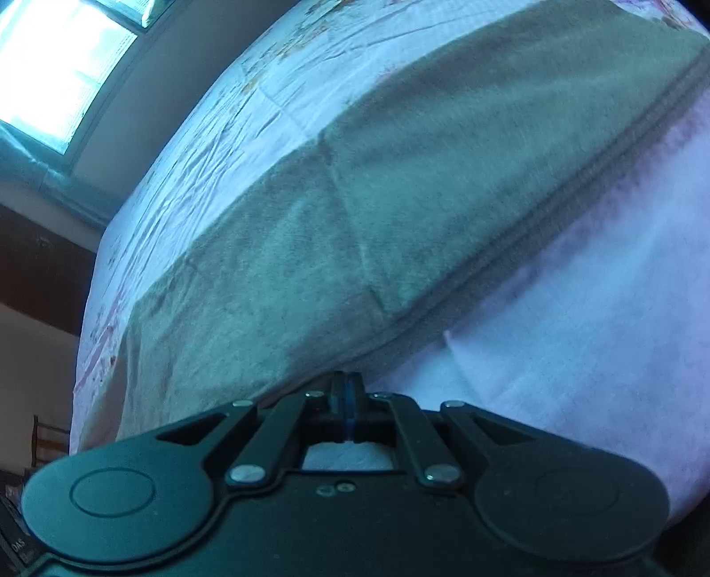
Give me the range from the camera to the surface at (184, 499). Approximately 0.045 m.
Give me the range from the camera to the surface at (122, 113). Approximately 1.186 m.
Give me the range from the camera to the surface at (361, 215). Approximately 0.187 m.
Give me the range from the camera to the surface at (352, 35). Approximately 0.345 m.
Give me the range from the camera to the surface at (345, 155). Approximately 0.208 m.
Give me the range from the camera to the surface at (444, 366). Approximately 0.135 m.
